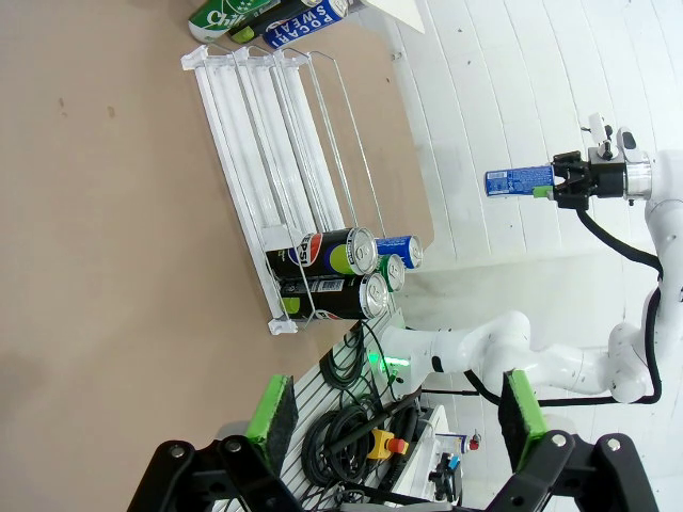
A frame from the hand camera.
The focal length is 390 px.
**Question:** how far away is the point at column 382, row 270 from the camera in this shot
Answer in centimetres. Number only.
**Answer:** 50

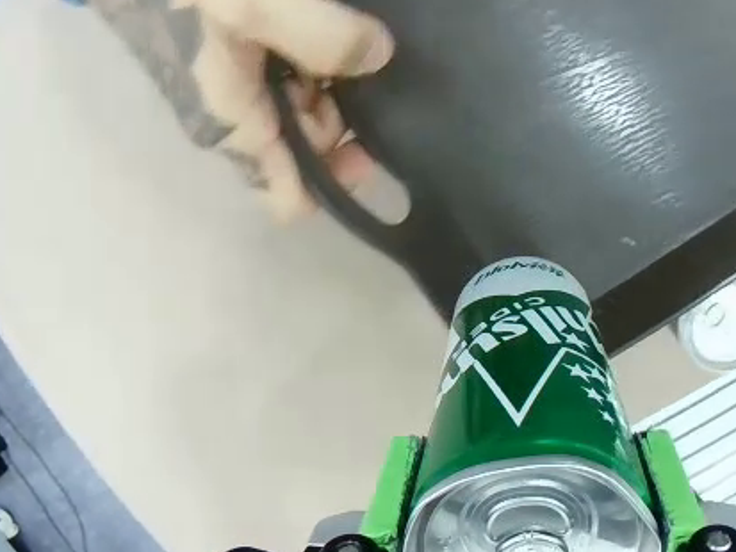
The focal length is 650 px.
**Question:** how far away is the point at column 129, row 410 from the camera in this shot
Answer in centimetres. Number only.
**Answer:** 55

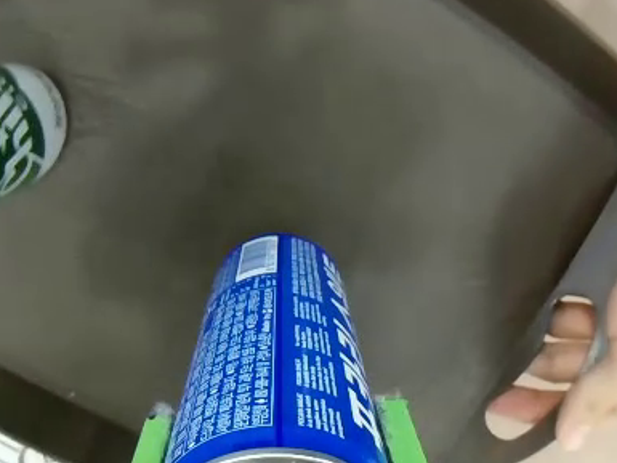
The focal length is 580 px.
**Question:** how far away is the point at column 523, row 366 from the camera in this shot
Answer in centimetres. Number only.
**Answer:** 28

